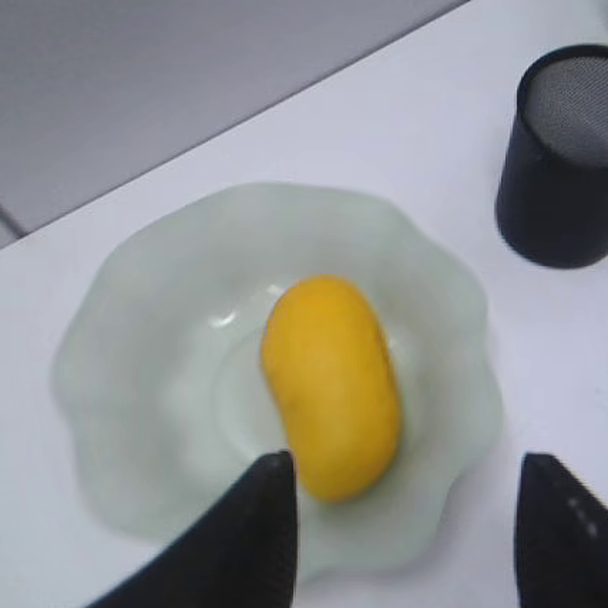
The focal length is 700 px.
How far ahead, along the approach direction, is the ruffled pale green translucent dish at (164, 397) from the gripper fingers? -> ~23.3 centimetres
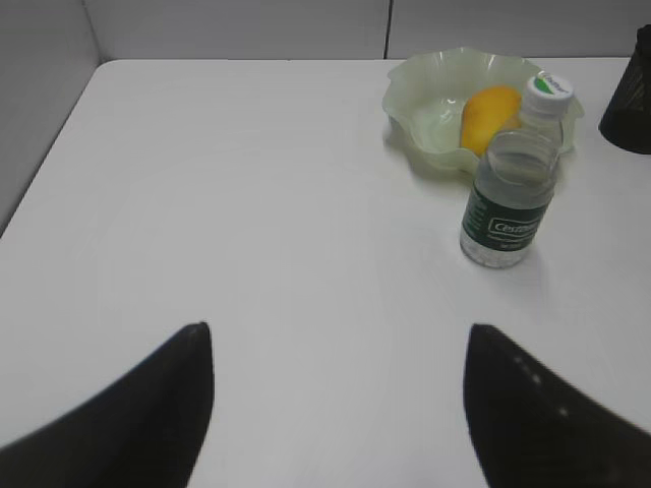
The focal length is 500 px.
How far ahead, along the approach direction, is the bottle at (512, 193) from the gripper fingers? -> ~26.8 centimetres
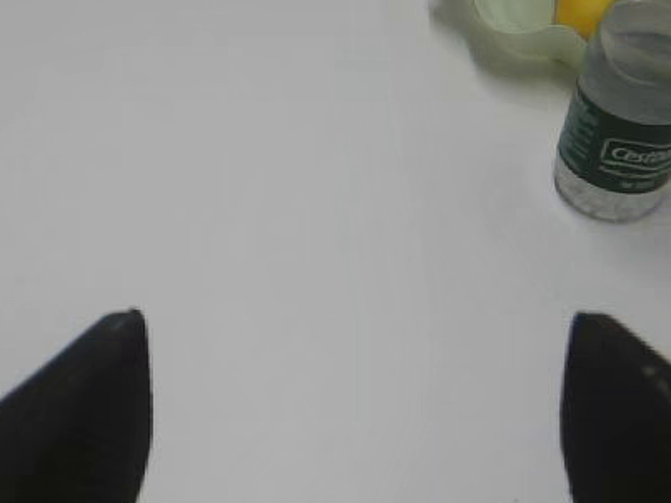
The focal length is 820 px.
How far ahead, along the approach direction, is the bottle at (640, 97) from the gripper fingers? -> ~26.8 centimetres
